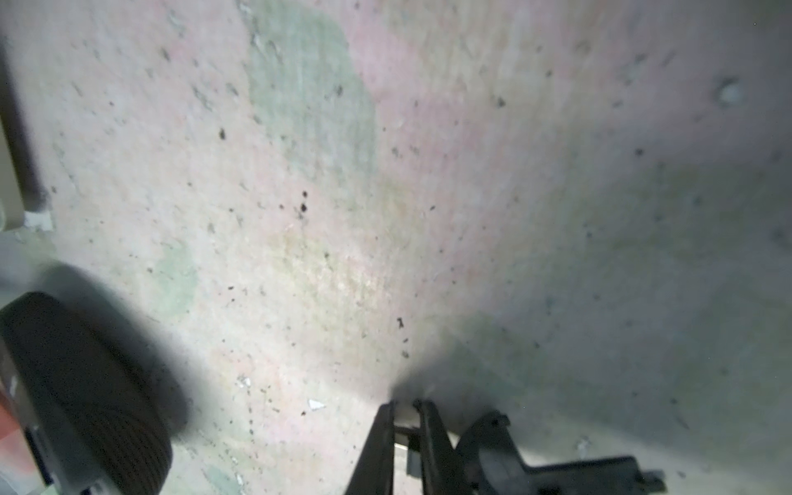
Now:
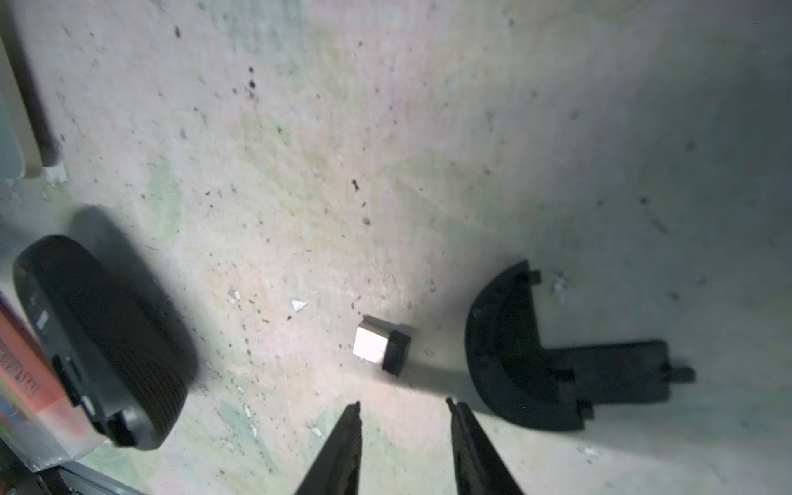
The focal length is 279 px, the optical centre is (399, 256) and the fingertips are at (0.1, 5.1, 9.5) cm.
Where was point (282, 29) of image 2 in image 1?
[348, 168]
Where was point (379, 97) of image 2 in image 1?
[442, 257]
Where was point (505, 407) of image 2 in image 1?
out of view
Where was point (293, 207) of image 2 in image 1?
[327, 324]
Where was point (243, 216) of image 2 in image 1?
[269, 318]
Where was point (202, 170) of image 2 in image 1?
[228, 265]
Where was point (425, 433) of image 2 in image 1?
out of view
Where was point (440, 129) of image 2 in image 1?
[499, 300]
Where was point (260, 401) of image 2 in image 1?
[255, 474]
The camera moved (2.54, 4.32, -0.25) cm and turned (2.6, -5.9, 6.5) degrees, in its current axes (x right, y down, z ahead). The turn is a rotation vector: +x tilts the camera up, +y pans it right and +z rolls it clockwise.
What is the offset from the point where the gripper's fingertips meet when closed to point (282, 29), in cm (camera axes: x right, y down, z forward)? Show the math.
In image 1: (348, 168)
Lens distortion: small
Without the rotation = (348, 168) rotated by (-2.6, 5.9, -6.5) degrees = (369, 187)
Disparity in y = 187 − 29 = 158 px
Pixels from centre = 187 − 256 = -69 px
Depth = (focal length × move down − pixels from centre × move ahead) / disparity = (279 × 4.32 − (-69) × (-0.25)) / 158 = (1205.28 − 17.25) / 158 = 1188.03 / 158 = 7.5 cm
Right of the camera ≈ -3.2 cm
Down from the camera ≈ -5.7 cm
From the fingertips = (right, down, depth) − fingertips = (-3.2, -5.7, 7.5) − (0.1, 5.1, 9.5) = (-3.3, -10.8, -2.0) cm
Is that point where the fingertips would close? no
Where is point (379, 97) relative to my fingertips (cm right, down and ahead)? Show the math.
In image 1: (442, 257)
Lens distortion: small
Without the rotation = (442, 257) rotated by (-2.6, 5.9, -6.5) degrees = (473, 263)
Disparity in y = 263 − 97 = 166 px
Pixels from centre = 263 − 256 = 7 px
Depth = (focal length × move down − pixels from centre × move ahead) / disparity = (279 × 4.32 − 7 × (-0.25)) / 166 = (1205.28 − (-1.75)) / 166 = 1207.03 / 166 = 7.3 cm
Right of the camera ≈ -0.5 cm
Down from the camera ≈ -3.9 cm
From the fingertips = (right, down, depth) − fingertips = (-0.5, -3.9, 7.3) − (0.1, 5.1, 9.5) = (-0.6, -9.0, -2.2) cm
Is that point where the fingertips would close? no
